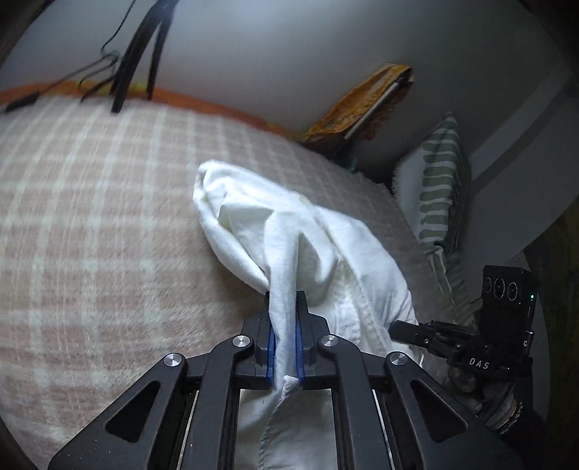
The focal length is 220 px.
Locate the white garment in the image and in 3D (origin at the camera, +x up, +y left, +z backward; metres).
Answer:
[289, 260], at (-0.012, -0.001, -0.121)

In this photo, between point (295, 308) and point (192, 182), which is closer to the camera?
point (295, 308)

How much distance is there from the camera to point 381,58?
1.110ft

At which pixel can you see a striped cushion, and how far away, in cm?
(439, 188), 58.4 cm

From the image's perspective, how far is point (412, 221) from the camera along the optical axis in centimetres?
64.1

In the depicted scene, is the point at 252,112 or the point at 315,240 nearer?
the point at 315,240

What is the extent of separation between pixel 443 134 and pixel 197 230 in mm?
781

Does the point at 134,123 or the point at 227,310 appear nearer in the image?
the point at 227,310

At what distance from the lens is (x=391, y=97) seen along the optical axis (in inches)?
15.23

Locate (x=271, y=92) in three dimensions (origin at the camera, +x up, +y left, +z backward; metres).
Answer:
(0.290, 0.031, -0.372)

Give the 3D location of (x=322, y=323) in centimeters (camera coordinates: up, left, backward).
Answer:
(-3.8, -1.6, -9.6)

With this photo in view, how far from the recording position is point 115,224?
13.8 cm

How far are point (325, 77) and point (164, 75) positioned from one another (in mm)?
315

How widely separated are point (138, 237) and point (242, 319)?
0.344 ft

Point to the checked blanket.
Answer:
[90,234]

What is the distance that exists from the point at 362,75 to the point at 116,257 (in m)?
0.539

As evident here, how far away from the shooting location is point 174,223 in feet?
0.566

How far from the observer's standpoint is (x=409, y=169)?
621mm

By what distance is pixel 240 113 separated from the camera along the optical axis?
38.0cm

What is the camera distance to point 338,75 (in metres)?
0.367
